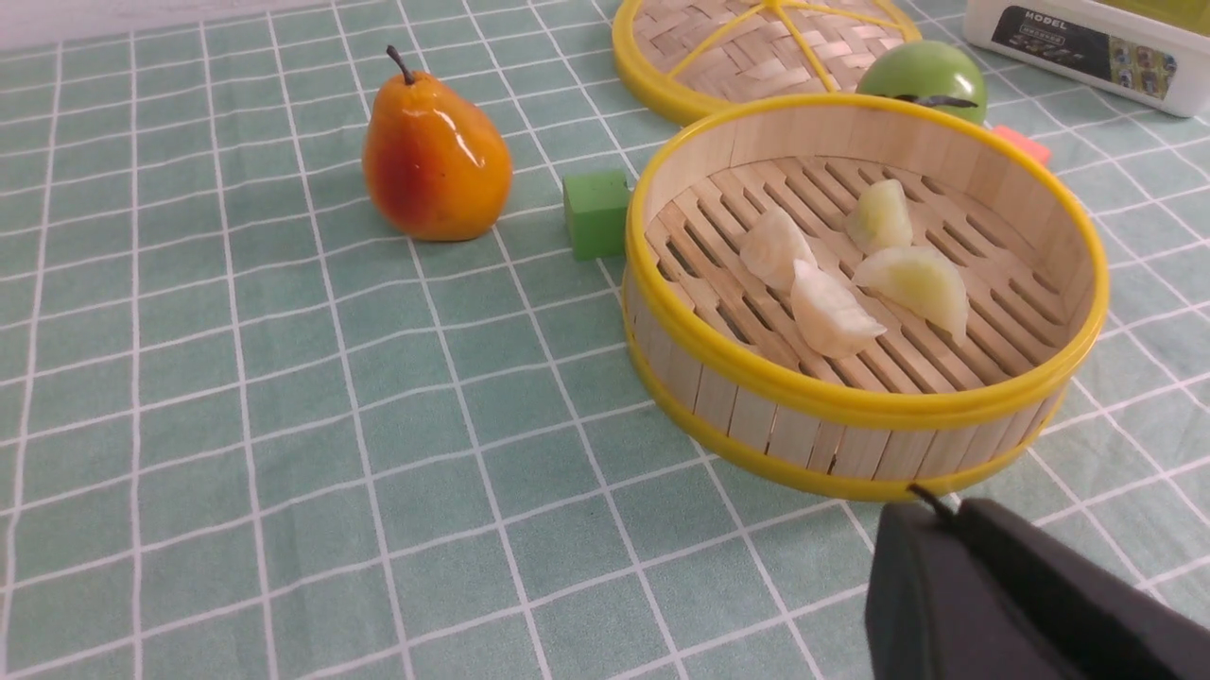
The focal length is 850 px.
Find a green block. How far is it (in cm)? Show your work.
Position in the image: (594, 192)
Endpoints: (594, 173), (603, 257)
Size in pixels = √((603 - 594)² + (257 - 173)²) = 84 px
Real size ≈ 4.7 cm
Distance from the camera = focal length × real size / size in pixels = 850 × 4.7 / 84 = 47.6 cm
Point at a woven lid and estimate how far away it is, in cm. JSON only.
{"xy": [733, 50], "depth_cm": 58.8}
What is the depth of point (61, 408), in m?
0.400
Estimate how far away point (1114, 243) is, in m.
0.513
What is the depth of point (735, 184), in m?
0.471
